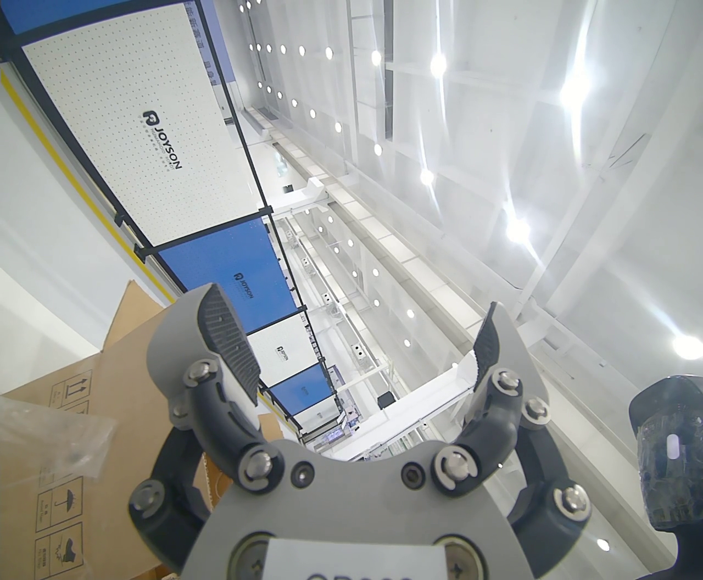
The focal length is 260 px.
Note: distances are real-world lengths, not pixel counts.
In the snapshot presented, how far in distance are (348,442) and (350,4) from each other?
1205.7 centimetres

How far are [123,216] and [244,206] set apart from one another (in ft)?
3.035

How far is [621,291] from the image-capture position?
14.763 ft

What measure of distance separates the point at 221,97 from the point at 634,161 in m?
5.790

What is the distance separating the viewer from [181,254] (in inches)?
92.94

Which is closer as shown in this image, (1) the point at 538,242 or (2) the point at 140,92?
(2) the point at 140,92

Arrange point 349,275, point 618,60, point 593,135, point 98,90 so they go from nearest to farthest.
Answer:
point 98,90
point 618,60
point 593,135
point 349,275

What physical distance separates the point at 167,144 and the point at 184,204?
462mm

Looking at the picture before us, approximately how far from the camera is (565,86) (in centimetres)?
401.9

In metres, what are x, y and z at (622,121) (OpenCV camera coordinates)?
(4.043, -2.607, 3.586)

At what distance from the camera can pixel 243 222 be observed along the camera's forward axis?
243.3 centimetres

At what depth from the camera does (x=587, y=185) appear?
14.510 ft

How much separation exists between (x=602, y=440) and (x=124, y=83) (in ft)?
29.304

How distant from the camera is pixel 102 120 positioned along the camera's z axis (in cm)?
156.4

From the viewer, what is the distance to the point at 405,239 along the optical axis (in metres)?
9.390

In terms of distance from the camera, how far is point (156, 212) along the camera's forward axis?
2058 mm

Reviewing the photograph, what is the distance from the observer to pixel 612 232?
4305mm

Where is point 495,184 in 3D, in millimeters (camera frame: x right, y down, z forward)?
(3146, -2439, 5957)

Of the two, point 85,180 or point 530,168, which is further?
point 530,168

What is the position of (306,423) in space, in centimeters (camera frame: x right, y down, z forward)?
(-127.7, 324.6, 631.1)

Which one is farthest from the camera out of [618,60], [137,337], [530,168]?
[530,168]

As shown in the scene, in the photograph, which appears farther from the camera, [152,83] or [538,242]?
[538,242]

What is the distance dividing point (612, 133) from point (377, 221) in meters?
7.006
